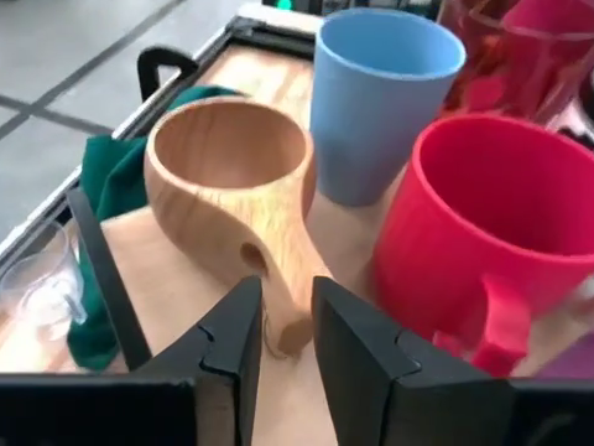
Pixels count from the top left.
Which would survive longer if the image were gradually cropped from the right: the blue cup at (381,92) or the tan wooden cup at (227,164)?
the tan wooden cup
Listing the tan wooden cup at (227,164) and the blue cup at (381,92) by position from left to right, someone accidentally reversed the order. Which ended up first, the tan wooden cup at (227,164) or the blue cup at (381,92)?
the blue cup
